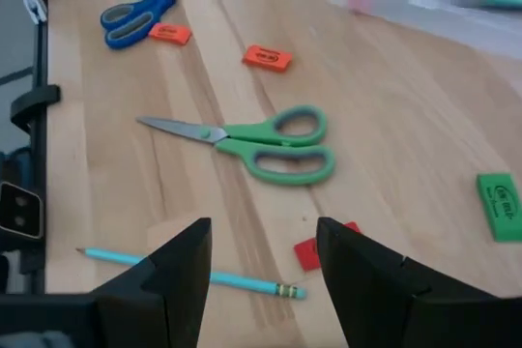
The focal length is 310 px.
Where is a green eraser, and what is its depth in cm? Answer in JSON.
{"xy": [507, 220], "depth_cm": 20.6}
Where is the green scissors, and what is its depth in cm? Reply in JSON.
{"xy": [254, 141], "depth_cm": 27.2}
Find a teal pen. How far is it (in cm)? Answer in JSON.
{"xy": [272, 288], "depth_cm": 21.7}
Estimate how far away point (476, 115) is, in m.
0.25
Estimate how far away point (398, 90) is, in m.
0.27
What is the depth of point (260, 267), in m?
0.23
